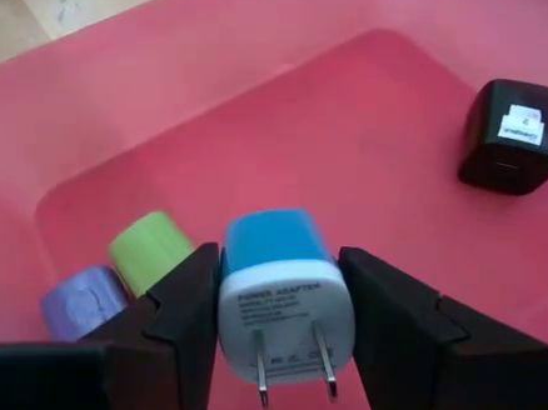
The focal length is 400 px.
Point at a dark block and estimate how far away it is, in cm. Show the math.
Pixel: (513, 130)
Edges: (505, 193), (522, 83)
Size in the image = sqrt((522 - 505)^2 + (193 - 83)^2) = 111 px
Physical size ≈ 4.8 cm
Distance from the camera = focal length * physical size / size in the image = 400 * 4.8 / 111 = 17.3 cm
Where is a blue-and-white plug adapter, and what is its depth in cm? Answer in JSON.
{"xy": [284, 309], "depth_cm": 8.3}
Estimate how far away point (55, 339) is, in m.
0.135
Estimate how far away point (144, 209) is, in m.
0.195
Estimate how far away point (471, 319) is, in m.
0.064
